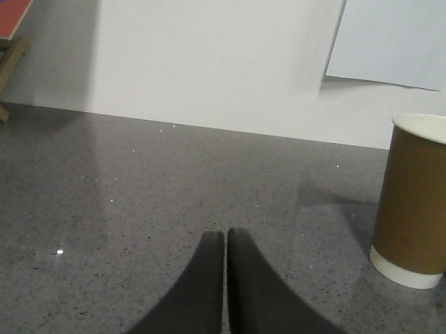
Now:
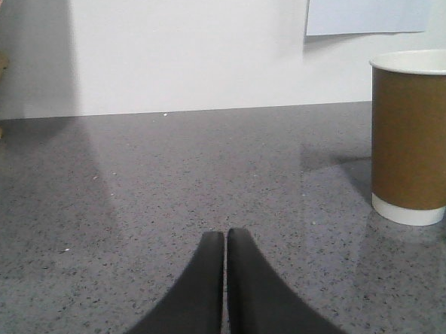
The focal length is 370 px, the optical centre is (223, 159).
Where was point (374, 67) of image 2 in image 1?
[396, 126]
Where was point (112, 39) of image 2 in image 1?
[136, 44]
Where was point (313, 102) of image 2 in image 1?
[320, 140]
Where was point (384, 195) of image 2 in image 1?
[384, 252]
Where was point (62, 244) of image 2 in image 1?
[55, 245]
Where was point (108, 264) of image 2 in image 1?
[99, 275]
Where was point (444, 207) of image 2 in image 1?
[440, 275]
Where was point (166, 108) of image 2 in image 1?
[175, 120]
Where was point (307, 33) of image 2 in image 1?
[326, 72]
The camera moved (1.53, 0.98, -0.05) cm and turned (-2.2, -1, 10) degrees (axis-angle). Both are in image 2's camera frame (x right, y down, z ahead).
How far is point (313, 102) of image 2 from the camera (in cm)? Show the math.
Same point in image 1: (320, 140)
Lens distortion: small
Corrected for the turn = (320, 140) rotated by (2.2, 1, -10) degrees = (321, 108)
Parallax in x = 321 − 313 = 8 px, too small to triangulate
Estimated depth ≈ 65.4 cm
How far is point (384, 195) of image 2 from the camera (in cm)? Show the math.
Same point in image 1: (384, 252)
Lens distortion: small
Corrected for the turn = (384, 252) rotated by (2.2, 1, -10) degrees = (403, 208)
Parallax in x = 403 − 384 = 19 px
Pixels from centre = 403 − 223 = 180 px
Depth = (focal length × move right − pixels from centre × move ahead) ÷ parallax = (370 × 1.53 − 180 × (-0.05)) ÷ 19 = (566.1 − (-9)) ÷ 19 = 575.1 ÷ 19 = 30.3 cm
